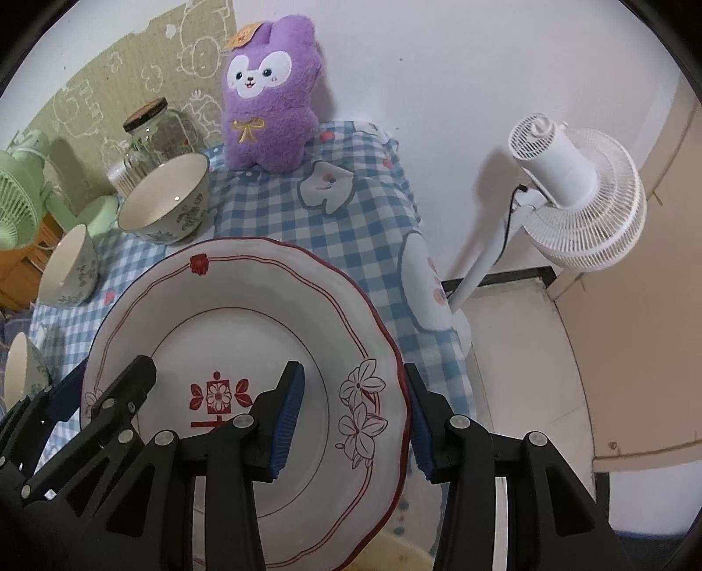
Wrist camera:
Depth reading at pixel (x=325, y=168) (mm)? A rough figure will do. Number only. 303
Next: pixel (x=513, y=328) or pixel (x=269, y=387), which is closer to the camera? pixel (x=269, y=387)
Along the viewing direction, how far away is pixel (x=309, y=290) (mm)? A rough figure will do. Number only. 123
Is pixel (x=536, y=120) less than 500 millimetres away from where the picture was taken? Write 1 for yes and 0 for no. 1
Is pixel (x=399, y=427) out past 200 millimetres from the camera? Write 1 for yes and 0 for no. 0
From where this photo was taken, how far away is pixel (x=391, y=340) (mm)? A rough figure will do. Number only. 106
Please compute the straight-line distance between pixel (x=309, y=290) and pixel (x=325, y=168). [mm] A rough figure will do. Number only. 240
What's the spatial distance between pixel (x=269, y=387) and pixel (x=536, y=120) (mm)? A rough figure will do. Number only. 467
